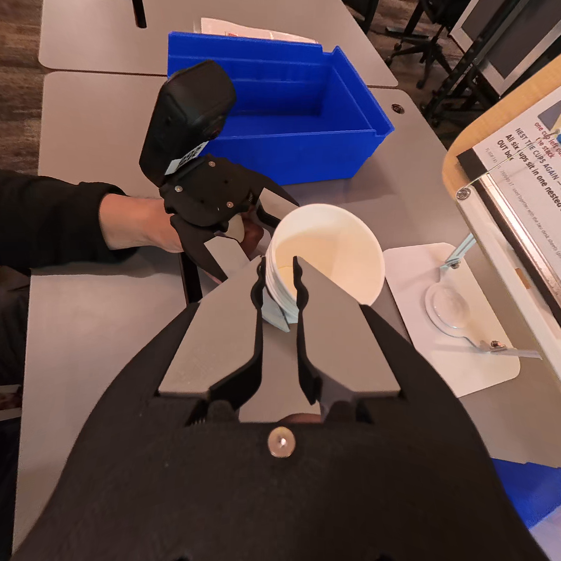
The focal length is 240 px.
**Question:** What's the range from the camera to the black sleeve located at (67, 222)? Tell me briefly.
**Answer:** Roughly 23.9 cm.

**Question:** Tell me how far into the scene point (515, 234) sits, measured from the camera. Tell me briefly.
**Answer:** 21.8 cm or so.

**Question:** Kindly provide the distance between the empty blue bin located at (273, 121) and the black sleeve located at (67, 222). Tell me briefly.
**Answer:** My estimate is 38.8 cm.

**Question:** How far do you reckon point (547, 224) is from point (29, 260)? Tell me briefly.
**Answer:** I get 50.8 cm.

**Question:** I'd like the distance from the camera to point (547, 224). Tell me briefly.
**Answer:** Close to 20.4 cm.

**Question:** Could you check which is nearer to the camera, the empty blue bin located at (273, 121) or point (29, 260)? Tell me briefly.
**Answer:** It looks like point (29, 260) is nearer.

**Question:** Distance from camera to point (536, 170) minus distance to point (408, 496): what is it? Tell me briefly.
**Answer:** By about 16.9 cm.

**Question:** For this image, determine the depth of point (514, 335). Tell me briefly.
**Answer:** The depth is 37.2 cm.

